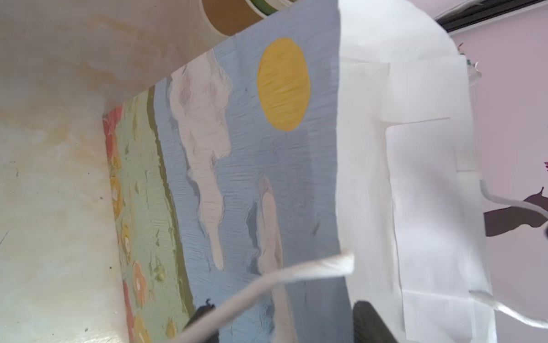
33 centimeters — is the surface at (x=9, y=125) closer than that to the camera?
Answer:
Yes
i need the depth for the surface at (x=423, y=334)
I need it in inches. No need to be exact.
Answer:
8 inches
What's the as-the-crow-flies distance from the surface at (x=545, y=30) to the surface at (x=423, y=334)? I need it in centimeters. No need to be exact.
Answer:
83 centimeters
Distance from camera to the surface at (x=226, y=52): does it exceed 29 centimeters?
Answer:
No
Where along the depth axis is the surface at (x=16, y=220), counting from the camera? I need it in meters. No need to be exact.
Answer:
0.25 meters
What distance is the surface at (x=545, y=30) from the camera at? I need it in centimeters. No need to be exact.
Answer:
68 centimeters
